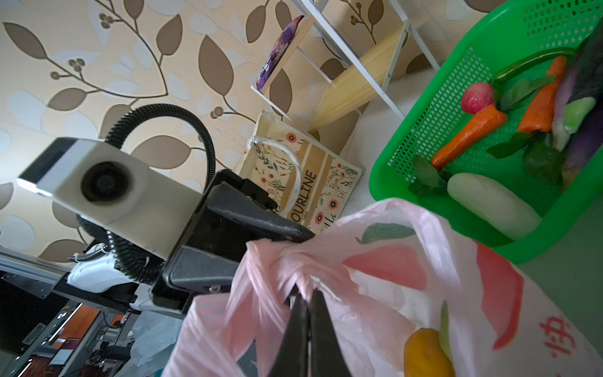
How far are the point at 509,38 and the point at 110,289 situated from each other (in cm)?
79.7

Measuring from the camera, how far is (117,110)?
577 mm

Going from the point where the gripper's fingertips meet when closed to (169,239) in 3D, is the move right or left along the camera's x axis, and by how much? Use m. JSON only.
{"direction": "left", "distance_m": 0.100}

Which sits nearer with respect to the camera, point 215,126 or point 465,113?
point 465,113

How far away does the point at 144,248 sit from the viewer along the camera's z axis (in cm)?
14.1

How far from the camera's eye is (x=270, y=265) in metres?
0.11

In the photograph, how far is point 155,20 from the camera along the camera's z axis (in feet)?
1.89

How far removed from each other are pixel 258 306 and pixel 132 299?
442mm

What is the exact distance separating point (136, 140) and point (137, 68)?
0.598 feet

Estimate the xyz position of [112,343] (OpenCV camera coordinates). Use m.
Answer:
(-0.704, 0.536, 0.753)

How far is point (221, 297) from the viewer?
0.11m

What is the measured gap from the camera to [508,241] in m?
0.27

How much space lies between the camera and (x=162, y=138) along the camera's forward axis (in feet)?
2.05

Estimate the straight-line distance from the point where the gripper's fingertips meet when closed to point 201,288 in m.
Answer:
0.08

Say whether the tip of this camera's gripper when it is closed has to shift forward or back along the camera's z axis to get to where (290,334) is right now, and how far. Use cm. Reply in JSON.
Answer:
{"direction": "back", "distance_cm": 2.7}

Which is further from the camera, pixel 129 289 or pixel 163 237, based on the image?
pixel 129 289

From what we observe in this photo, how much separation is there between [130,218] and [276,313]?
0.11 m

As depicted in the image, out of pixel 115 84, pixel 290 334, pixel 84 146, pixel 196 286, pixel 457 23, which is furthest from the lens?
pixel 115 84

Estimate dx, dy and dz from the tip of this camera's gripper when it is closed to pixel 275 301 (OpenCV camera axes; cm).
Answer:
(-1.5, 0.1, 0.4)

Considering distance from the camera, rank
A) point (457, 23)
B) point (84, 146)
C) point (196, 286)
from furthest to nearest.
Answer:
point (457, 23) > point (196, 286) > point (84, 146)

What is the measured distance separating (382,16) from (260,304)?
2.375 ft

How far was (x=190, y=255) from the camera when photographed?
0.14 m

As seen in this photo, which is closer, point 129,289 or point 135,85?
point 129,289

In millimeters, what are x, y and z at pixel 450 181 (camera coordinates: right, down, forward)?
(221, -3, 332)

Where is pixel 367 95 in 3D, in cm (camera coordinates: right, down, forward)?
(11.9, -16.9, 43.6)

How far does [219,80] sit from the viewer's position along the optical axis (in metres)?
0.66

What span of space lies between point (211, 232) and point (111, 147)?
0.07 meters
